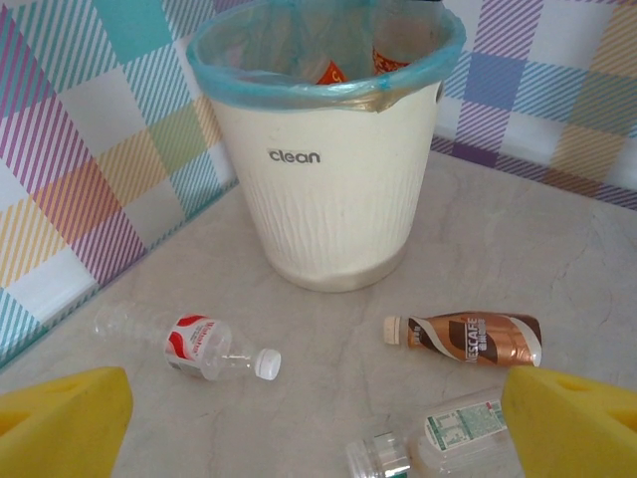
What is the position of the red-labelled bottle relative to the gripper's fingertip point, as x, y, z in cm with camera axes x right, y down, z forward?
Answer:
(-11.7, 8.0, 32.7)
